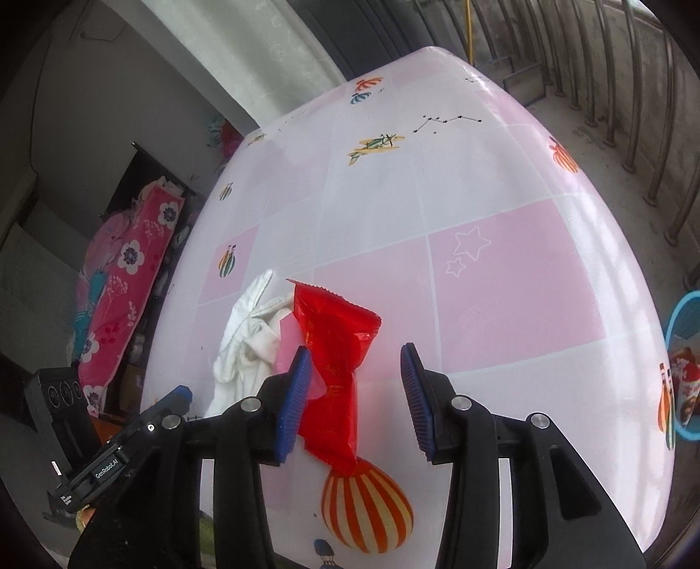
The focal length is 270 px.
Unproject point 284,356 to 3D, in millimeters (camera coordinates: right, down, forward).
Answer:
(-43, 41, 153)

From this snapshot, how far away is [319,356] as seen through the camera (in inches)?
5.73

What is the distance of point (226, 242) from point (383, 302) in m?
0.264

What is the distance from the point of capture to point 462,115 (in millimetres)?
220

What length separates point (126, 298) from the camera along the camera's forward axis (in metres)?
1.405

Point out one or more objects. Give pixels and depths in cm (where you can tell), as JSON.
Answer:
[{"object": "wrapper", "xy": [337, 363], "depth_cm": 14.1}, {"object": "tissue", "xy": [250, 342], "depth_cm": 17.0}, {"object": "blue bin", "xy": [685, 363]}]

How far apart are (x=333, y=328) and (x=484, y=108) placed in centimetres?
26.2

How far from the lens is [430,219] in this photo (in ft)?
0.600

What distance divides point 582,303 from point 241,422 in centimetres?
16.1

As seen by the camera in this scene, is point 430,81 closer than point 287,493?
No

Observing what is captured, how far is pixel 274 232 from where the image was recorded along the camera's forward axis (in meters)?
0.279

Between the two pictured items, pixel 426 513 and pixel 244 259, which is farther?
pixel 244 259

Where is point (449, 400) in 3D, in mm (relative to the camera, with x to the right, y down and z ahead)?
(30, 36, 78)

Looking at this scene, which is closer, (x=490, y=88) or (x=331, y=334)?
(x=331, y=334)

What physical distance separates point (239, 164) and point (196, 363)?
428 mm

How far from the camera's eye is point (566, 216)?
129mm

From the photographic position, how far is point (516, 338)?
0.120 m

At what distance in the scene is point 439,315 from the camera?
14.9 cm
